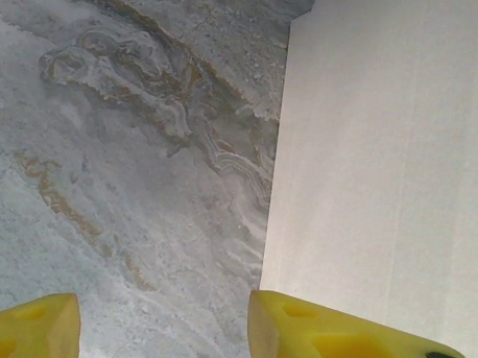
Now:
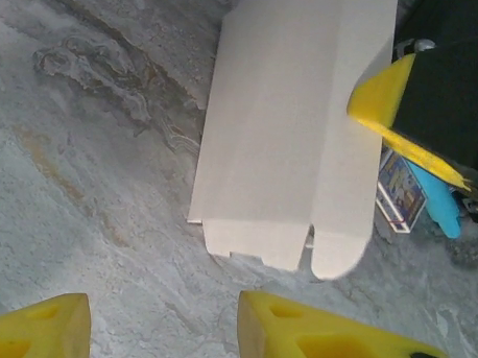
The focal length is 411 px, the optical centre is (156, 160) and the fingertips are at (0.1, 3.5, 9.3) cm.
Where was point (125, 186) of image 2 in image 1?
[154, 219]
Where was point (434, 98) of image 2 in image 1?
out of view
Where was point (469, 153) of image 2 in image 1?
out of view
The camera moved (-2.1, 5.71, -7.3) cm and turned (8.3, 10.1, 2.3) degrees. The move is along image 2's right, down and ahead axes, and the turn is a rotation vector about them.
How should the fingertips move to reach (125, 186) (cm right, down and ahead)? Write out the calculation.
Match in image 1: (154, 219)
Lens distortion: small
Without the rotation = (154, 219) rotated by (-8.3, -10.1, -2.3) degrees = (83, 285)
Disparity in y = 285 - 186 = 99 px
Pixels from centre = 285 - 160 = 125 px
Depth = (focal length * move down - pixels from centre * move ahead) / disparity = (411 * 5.71 - 125 * (-7.3)) / 99 = (2346.81 - (-912.5)) / 99 = 3259.31 / 99 = 32.9 cm
Right of the camera = (x - centre x) * depth / focal length = (125 - 156) * 32.9 / 411 = -2.5 cm
Down from the camera = (y - centre y) * depth / focal length = (186 - 160) * 32.9 / 411 = 2.1 cm
Offset = (right, down, depth) - fingertips = (-2.5, 2.1, 32.9) - (0.1, 3.5, 9.3) = (-2.6, -1.4, 23.6) cm
Between the fingers? no
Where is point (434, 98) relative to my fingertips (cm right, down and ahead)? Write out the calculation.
Match in image 1: out of view, so can't triangulate
Estimated depth: about 16.6 cm
Right of the camera: about 11.4 cm
Down from the camera: about -2.5 cm
Offset = (right, down, depth) - fingertips = (11.4, -2.5, 16.6) - (0.1, 3.5, 9.3) = (11.3, -6.0, 7.3) cm
Between the fingers? no
